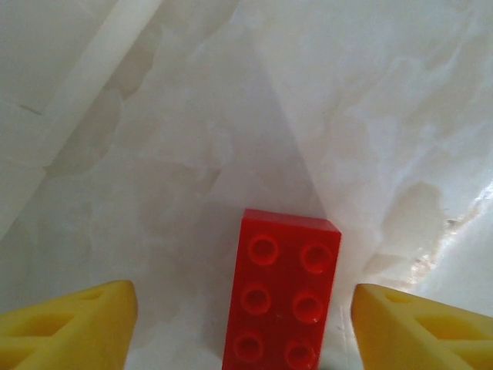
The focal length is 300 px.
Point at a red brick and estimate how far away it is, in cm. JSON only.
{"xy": [281, 304], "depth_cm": 9.6}
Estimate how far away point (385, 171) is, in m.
0.109
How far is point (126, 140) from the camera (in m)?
0.114
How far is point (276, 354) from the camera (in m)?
0.098
